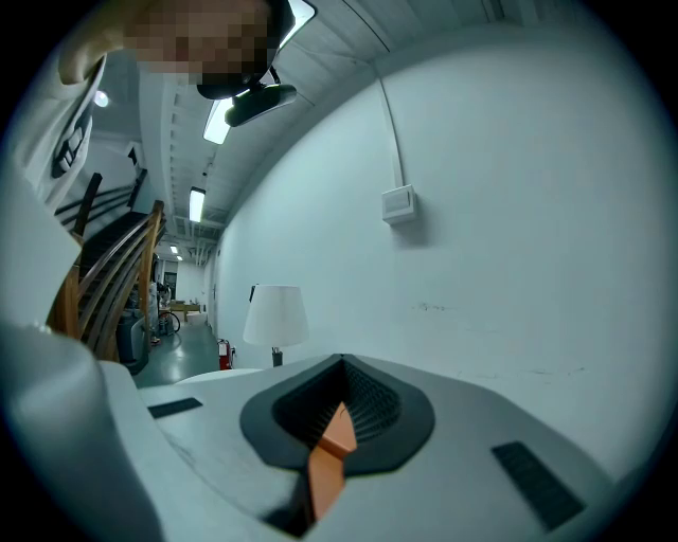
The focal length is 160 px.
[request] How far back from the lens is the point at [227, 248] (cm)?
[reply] 210.7
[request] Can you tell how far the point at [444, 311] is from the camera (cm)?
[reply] 31.8
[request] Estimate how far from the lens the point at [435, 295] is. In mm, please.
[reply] 335
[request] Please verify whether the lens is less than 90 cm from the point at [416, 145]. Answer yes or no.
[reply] Yes
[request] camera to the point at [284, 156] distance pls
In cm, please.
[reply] 104.8
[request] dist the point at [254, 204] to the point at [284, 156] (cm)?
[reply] 55.4
